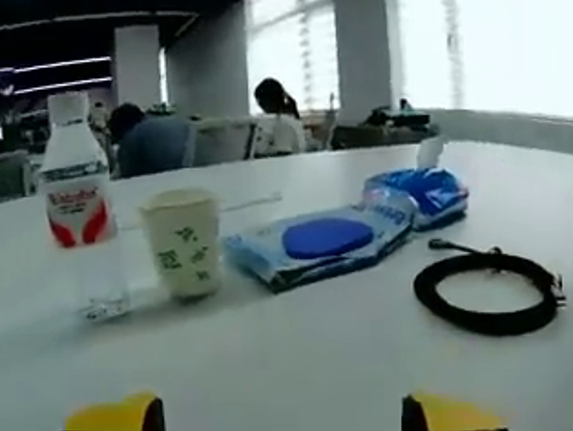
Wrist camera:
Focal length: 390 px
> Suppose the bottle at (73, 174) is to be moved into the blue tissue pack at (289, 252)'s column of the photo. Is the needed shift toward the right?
yes
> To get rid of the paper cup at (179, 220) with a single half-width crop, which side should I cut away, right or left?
left
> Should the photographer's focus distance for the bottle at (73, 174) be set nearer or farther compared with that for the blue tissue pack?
nearer
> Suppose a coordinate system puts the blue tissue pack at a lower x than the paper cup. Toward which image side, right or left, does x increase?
left
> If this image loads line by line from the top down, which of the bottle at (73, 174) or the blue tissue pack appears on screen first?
the bottle
